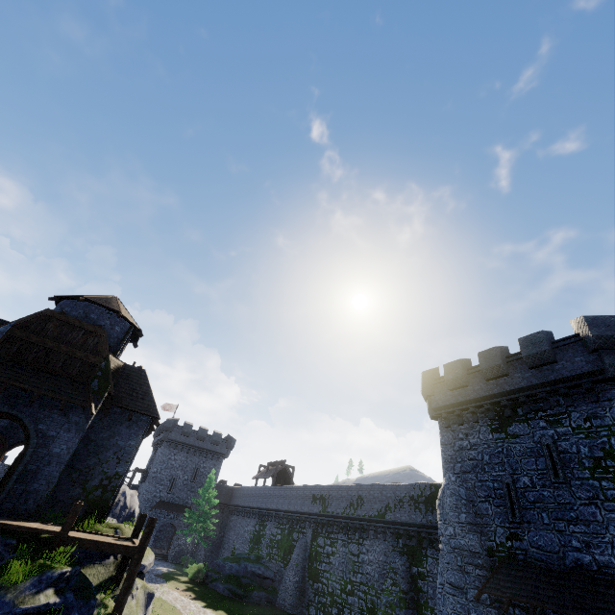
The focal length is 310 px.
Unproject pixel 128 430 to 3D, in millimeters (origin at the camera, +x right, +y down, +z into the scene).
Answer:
(-11037, 7545, 18938)

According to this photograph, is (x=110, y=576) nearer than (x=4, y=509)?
No

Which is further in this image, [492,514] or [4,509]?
[492,514]

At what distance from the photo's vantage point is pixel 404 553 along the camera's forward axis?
2230 cm

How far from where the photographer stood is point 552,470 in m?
14.6

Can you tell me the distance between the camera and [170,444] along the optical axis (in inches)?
1871

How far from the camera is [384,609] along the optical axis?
20.1 metres

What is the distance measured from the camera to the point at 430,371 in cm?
2278

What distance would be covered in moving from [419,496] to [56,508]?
22.6 metres

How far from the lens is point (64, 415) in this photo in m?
15.3

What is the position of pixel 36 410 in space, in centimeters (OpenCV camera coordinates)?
(-1311, 499, 1485)

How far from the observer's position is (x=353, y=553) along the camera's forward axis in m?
26.0

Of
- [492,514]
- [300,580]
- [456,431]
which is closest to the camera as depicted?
[492,514]

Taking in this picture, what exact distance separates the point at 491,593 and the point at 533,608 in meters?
1.75

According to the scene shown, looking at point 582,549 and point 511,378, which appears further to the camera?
point 511,378

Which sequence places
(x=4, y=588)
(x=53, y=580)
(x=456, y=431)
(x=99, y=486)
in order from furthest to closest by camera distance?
(x=456, y=431)
(x=99, y=486)
(x=53, y=580)
(x=4, y=588)

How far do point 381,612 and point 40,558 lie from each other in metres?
20.3

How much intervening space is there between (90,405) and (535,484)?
22.3 meters

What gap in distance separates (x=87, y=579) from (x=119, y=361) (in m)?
12.6

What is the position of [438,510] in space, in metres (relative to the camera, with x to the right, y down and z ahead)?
(7.68, 11.91, 18.02)

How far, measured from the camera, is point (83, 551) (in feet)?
45.3

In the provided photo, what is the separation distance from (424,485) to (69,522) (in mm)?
21413

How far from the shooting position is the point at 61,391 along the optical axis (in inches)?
600
